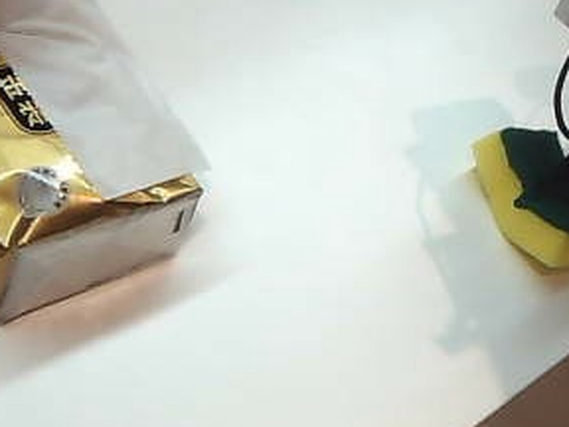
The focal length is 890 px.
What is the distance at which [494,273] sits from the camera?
0.550 metres

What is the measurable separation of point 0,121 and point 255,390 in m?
0.171

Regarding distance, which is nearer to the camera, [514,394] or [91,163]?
[91,163]

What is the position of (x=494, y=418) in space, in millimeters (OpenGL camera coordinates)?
(119, -116, -494)

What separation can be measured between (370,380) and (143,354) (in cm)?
12.1

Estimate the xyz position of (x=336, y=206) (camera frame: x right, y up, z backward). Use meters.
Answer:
(0.031, 0.004, -0.538)

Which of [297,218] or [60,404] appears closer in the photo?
[60,404]

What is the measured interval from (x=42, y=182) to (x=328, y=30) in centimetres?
29.4

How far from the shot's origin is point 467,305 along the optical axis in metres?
0.526

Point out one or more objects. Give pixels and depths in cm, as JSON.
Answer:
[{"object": "yellow-and-green foam sponge", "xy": [544, 198], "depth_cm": 56.0}]

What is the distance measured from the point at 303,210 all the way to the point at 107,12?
170 mm

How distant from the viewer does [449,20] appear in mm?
691

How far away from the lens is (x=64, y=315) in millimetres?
433

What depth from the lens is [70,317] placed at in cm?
43.3

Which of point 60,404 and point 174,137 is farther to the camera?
point 174,137

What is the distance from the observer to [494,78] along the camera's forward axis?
2.197 ft

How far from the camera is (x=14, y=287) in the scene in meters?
0.400

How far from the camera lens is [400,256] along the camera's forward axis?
0.531 metres
